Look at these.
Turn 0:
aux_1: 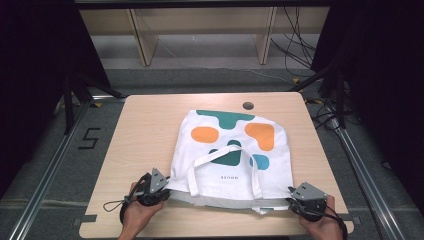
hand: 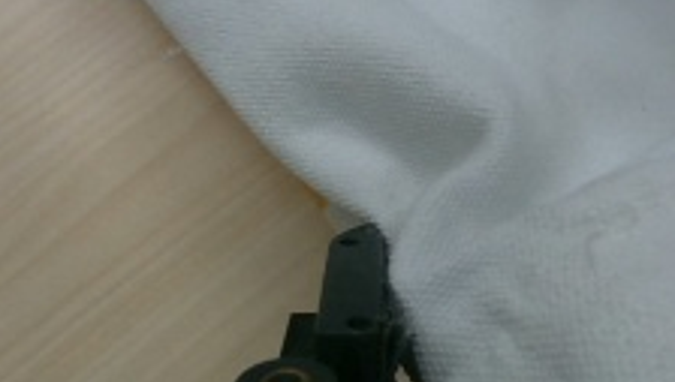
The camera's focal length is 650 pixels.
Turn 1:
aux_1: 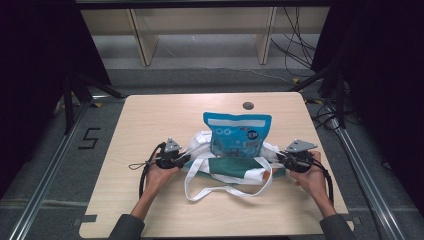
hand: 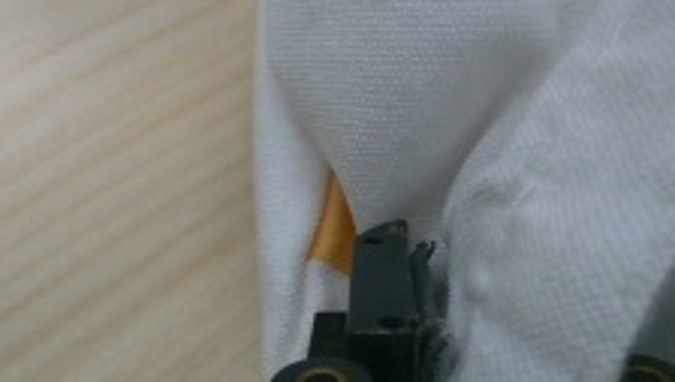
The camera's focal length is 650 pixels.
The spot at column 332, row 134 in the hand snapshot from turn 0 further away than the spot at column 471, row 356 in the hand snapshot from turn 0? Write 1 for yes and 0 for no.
1
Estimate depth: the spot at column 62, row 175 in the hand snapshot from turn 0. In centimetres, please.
The spot at column 62, row 175 in the hand snapshot from turn 0 sits about 19.6 cm away.
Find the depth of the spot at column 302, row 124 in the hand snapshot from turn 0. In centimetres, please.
15.6 cm or so.
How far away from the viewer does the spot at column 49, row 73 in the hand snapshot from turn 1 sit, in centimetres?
16.6 cm from the camera.
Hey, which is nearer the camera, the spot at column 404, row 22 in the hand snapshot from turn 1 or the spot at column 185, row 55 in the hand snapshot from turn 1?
It looks like the spot at column 404, row 22 in the hand snapshot from turn 1 is nearer.
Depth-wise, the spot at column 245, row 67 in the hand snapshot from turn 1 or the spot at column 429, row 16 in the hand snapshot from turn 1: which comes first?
Closer: the spot at column 429, row 16 in the hand snapshot from turn 1
